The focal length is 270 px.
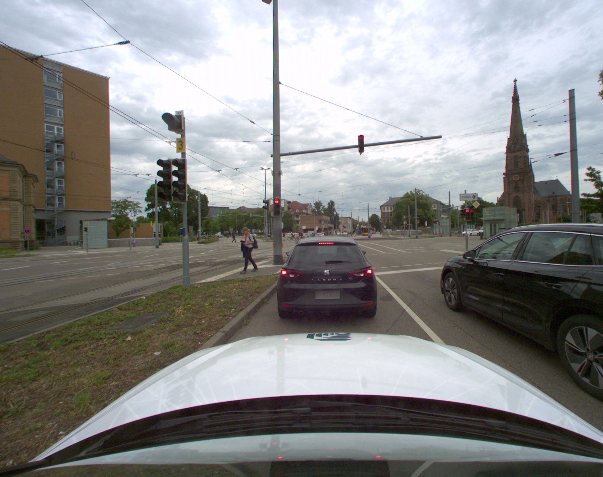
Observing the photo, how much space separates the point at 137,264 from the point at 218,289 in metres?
12.4

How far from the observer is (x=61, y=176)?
6094cm

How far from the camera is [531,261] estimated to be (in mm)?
3095

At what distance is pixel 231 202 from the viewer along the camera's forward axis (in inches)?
1341

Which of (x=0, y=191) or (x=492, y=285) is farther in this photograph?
(x=0, y=191)

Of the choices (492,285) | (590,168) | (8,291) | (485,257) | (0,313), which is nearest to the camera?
(492,285)

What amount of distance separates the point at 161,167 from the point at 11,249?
43.3 meters

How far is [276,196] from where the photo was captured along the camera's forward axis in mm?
13137

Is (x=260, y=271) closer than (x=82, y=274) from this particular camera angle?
Yes

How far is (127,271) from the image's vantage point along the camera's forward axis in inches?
540

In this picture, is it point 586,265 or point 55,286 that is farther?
point 55,286

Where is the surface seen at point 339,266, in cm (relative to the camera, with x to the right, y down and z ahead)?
(63, 43, 426)

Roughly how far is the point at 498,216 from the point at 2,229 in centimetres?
6194

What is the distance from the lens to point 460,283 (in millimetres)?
4644

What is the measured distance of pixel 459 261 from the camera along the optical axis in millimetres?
4684

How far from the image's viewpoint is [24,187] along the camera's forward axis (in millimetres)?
42386

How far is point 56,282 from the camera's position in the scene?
1116 cm

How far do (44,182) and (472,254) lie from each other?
7826 centimetres

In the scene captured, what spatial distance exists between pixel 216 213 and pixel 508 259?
59.3 meters

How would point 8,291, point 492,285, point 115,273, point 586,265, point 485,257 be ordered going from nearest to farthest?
1. point 586,265
2. point 492,285
3. point 485,257
4. point 8,291
5. point 115,273

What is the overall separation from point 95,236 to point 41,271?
34.0 m

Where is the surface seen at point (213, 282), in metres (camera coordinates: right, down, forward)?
(-2.64, 1.31, 8.59)

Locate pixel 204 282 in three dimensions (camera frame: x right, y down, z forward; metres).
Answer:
(-2.89, 1.29, 8.56)
